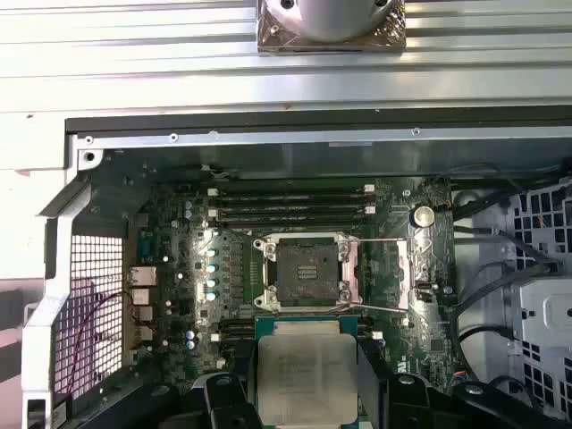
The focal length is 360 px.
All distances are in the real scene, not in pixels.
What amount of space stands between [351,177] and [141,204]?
0.194 metres

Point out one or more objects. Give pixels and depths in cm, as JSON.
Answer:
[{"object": "cpu cover", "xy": [382, 274], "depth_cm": 34.1}]

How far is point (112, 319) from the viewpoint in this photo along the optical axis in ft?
0.949

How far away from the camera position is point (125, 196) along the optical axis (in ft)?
0.889

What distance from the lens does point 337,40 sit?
35.4 cm

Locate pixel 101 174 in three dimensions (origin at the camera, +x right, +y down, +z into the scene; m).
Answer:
(-0.117, -0.028, 0.227)

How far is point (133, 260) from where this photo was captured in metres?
0.326

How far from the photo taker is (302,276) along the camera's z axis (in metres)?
0.339

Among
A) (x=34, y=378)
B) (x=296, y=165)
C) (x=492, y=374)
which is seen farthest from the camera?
(x=492, y=374)

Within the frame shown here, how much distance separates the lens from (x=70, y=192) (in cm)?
20.9

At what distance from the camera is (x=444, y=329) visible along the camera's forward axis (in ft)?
1.100

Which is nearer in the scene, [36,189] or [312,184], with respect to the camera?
[36,189]

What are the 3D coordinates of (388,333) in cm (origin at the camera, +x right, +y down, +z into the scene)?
(9.9, 11.0, 33.6)

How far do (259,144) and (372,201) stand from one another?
0.162m

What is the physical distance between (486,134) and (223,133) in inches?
5.86

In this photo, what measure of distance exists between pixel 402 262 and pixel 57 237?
28.4 centimetres

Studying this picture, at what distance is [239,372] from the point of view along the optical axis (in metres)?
0.124

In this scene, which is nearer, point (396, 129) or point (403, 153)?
point (396, 129)
